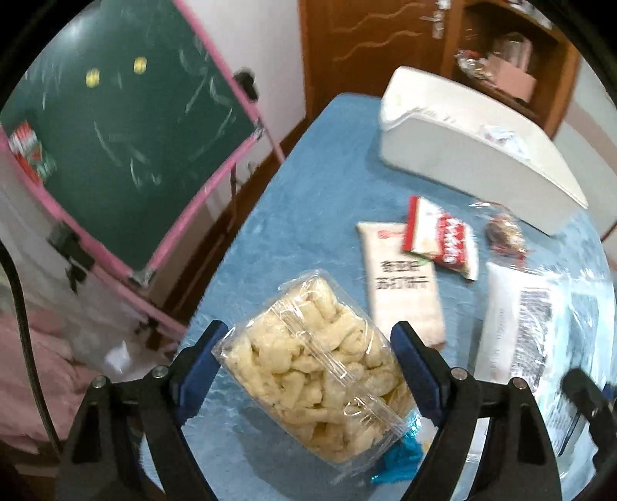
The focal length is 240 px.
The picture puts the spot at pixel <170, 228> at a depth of 41.6 centimeters.
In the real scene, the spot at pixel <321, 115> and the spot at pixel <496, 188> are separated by 29.4 centimeters, point to point.
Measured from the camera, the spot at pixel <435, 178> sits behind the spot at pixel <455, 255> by 7.0 centimeters.
